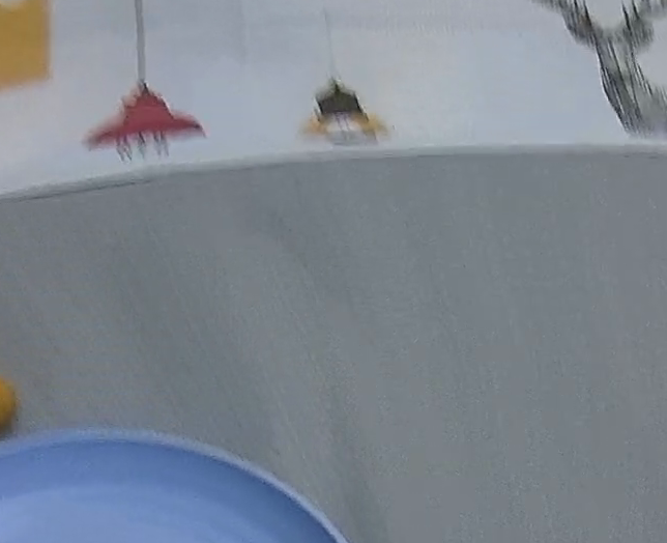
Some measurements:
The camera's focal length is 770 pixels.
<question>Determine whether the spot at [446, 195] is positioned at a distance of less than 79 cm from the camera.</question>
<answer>yep</answer>
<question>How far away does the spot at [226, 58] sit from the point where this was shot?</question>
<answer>Looks like 55.3 cm.</answer>
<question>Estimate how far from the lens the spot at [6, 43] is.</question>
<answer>53.8 cm.</answer>
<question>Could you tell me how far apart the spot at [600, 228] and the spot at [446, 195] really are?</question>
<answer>About 9.2 cm apart.</answer>
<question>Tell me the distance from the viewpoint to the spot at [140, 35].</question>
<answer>The depth is 54.8 cm.</answer>
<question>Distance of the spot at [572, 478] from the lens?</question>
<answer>The camera is 27.6 cm from the spot at [572, 478].</answer>
